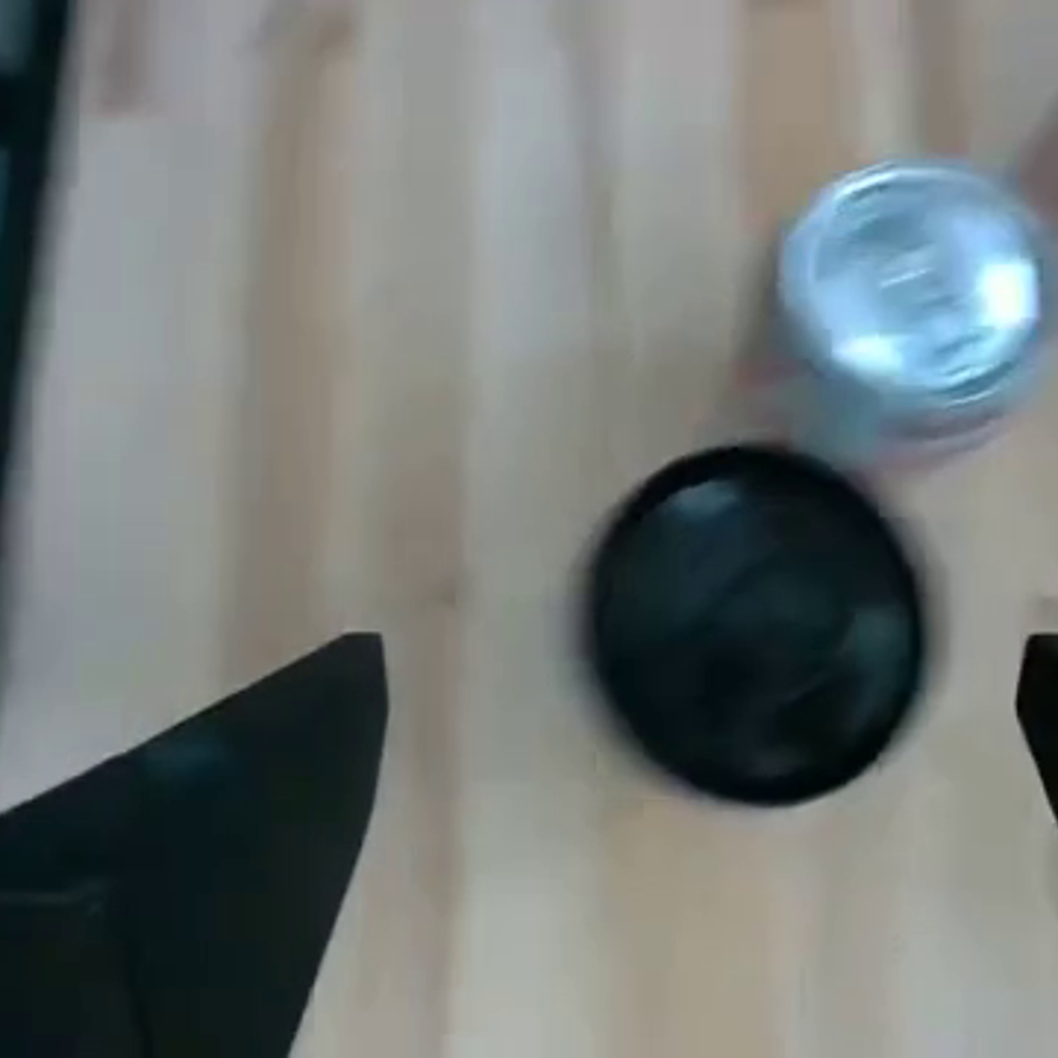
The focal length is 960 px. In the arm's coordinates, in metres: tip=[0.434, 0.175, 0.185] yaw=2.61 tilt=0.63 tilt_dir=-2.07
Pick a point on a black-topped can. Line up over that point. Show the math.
Black-topped can: at (753, 621)
Spot straight below the gripper: (714, 701)
Gap right in the image: about 0.006 m
Gap up in the image: about 0.012 m
Image right, in the arm's axes = (cos(yaw), sin(yaw)) = (cos(2.61), sin(2.61)) = (-0.862, 0.507)
Image up, in the arm's axes = (-sin(yaw), cos(yaw)) = (-0.507, -0.862)
Move = gap right * image right + gap up * image up = 0.006 * (-0.862, 0.507) + 0.012 * (-0.507, -0.862) = (-0.011, -0.007) m
Target = tip + move = (0.434, 0.175) + (-0.011, -0.007) = (0.423, 0.168) m
Length of the move = sqrt((-0.011)^2 + (-0.007)^2) = 0.013 m
Lined up to begin with (within 0.02 m)? 0.013 < 0.02, so yes
